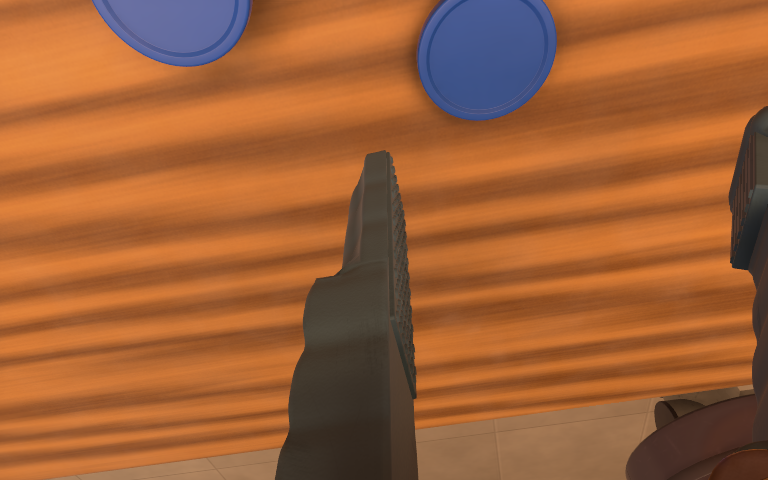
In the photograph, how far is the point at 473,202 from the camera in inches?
14.53

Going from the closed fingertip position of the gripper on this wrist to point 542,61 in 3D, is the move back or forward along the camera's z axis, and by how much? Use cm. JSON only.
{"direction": "forward", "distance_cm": 8.8}

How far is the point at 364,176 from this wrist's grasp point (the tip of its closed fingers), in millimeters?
27

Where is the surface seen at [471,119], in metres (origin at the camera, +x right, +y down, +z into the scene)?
(0.055, -0.076, 0.311)

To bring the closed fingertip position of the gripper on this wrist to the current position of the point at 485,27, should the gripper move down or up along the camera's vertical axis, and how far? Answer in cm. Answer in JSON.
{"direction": "up", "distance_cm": 9.8}

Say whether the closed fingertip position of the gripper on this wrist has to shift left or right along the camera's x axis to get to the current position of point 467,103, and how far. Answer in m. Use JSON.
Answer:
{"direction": "right", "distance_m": 0.045}

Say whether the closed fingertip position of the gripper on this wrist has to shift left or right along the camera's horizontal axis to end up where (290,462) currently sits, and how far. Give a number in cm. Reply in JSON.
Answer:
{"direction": "left", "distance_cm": 2.4}

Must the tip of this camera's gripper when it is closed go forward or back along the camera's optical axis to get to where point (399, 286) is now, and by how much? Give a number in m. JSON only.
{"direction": "back", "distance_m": 0.065}

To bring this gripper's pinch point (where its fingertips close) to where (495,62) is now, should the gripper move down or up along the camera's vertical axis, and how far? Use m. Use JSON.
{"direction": "up", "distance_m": 0.083}

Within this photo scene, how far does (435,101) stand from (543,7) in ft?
0.253

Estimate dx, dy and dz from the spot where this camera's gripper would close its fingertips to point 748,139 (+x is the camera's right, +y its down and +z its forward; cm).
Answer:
(11.1, -1.1, -4.3)

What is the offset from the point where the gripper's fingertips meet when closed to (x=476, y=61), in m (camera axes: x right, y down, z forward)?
(0.048, -0.083, 0.087)

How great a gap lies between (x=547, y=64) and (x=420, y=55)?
2.96 inches

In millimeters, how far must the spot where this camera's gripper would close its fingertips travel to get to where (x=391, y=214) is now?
47

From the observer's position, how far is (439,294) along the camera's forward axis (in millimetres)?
429

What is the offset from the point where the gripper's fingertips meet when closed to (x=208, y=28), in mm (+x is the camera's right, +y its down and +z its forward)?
(-92, -81, 39)

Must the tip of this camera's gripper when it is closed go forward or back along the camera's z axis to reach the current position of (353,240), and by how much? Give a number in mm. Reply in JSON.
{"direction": "back", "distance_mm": 39}

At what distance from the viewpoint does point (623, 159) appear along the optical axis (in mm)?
349

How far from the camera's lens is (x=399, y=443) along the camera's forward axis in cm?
10.4

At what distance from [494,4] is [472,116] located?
0.065 m
